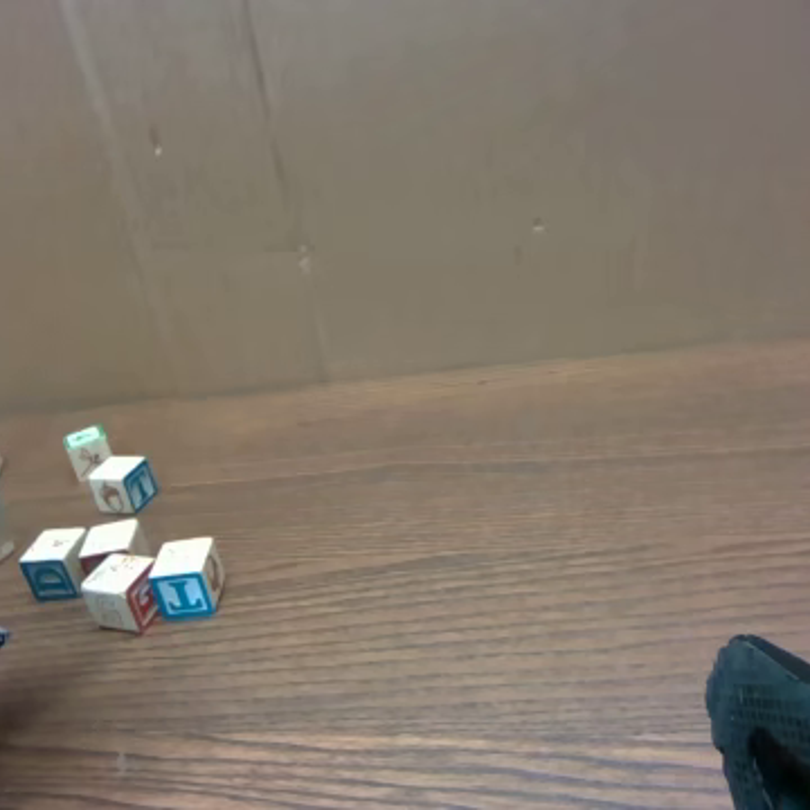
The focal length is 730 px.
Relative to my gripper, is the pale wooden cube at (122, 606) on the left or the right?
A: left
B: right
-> A
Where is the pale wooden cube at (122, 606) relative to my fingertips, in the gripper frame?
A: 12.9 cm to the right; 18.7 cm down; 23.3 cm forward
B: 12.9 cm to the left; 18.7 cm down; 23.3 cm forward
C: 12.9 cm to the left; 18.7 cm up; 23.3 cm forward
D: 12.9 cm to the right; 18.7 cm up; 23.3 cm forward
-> B
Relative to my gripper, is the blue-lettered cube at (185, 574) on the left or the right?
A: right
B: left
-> B
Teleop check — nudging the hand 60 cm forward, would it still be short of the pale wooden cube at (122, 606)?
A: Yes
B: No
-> B
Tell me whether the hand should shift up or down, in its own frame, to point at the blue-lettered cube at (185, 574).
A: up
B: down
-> B
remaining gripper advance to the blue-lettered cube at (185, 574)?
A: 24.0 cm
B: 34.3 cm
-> A
